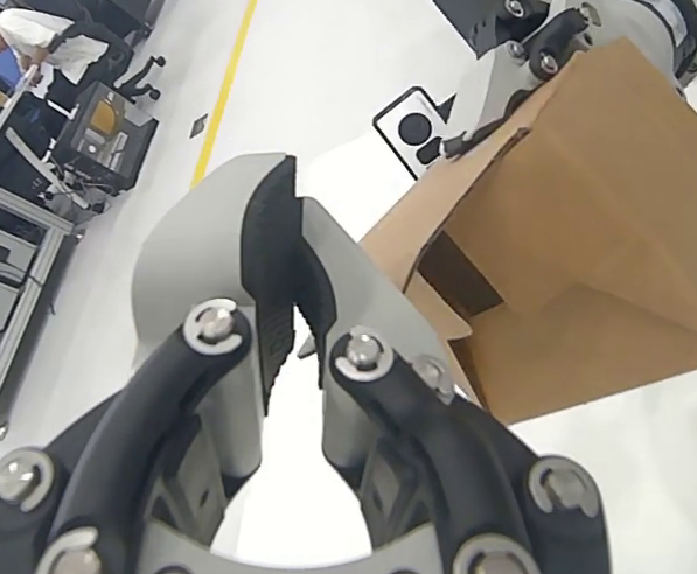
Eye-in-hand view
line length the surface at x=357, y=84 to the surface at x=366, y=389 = 6.5 feet
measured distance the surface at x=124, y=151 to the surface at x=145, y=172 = 0.7 feet
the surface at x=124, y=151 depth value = 9.6 feet
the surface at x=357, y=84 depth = 6.3 feet
